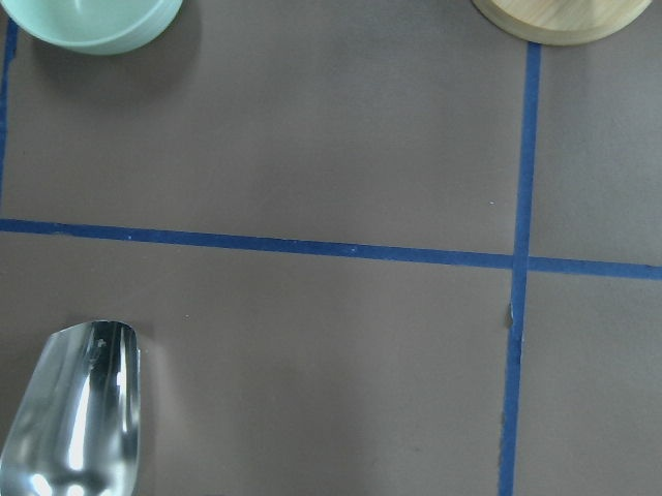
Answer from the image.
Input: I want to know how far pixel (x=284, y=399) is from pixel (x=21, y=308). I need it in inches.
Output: About 8.5 in apart.
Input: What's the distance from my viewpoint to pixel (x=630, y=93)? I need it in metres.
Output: 0.338 m from the camera.
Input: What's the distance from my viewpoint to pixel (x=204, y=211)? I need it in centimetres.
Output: Looks like 36.0 cm.
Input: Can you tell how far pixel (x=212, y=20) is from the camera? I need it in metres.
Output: Roughly 0.364 m.
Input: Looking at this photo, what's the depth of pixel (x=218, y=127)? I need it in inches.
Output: I'd say 14.2 in.
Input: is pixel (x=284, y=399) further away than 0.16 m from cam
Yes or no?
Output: yes
